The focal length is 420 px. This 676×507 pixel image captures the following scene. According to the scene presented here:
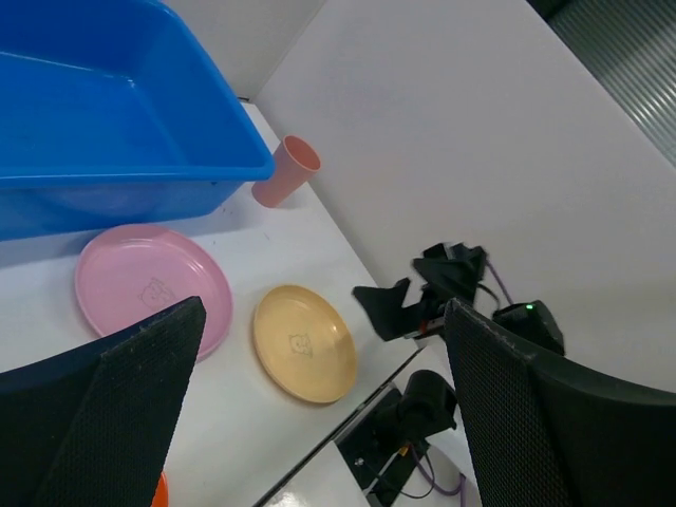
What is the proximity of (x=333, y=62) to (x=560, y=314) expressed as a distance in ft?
2.288

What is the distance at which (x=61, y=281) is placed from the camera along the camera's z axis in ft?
1.522

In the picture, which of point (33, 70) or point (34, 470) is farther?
point (33, 70)

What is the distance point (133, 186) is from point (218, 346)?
0.754 ft

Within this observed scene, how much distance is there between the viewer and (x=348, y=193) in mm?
951

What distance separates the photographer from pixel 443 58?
79.1 centimetres

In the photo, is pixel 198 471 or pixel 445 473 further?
pixel 445 473

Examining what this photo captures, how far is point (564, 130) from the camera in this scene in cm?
70.3

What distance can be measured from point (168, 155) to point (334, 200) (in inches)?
15.57

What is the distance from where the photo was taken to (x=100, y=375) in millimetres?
84

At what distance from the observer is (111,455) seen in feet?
0.290

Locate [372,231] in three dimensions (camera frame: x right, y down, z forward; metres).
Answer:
(0.077, -0.058, 0.936)

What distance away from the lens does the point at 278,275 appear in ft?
2.354

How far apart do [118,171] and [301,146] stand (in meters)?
0.431

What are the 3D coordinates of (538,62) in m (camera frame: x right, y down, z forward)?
(0.345, -0.335, 0.707)

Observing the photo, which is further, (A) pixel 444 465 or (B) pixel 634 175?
(A) pixel 444 465

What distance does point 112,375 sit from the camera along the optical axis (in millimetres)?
88

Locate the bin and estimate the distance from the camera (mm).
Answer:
[127, 174], 420 mm
